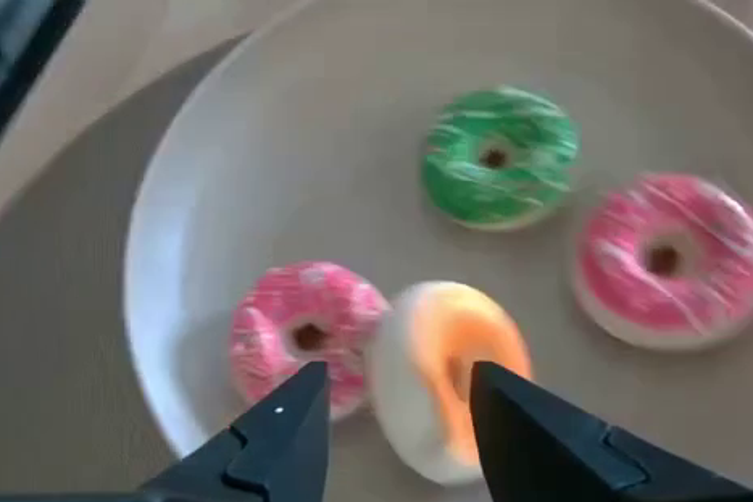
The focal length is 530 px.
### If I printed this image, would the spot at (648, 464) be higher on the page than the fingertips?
No.

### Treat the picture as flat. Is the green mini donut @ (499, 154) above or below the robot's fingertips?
In the picture, the green mini donut @ (499, 154) is above the robot's fingertips.

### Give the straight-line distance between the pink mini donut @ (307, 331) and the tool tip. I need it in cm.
Measured from the fingertips, the pink mini donut @ (307, 331) is 5.4 centimetres away.

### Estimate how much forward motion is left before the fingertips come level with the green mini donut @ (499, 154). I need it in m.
The fingertips would draw level with the green mini donut @ (499, 154) after a forward move of 0.082 metres.

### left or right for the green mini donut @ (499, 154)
The green mini donut @ (499, 154) lies to the gripper's right.

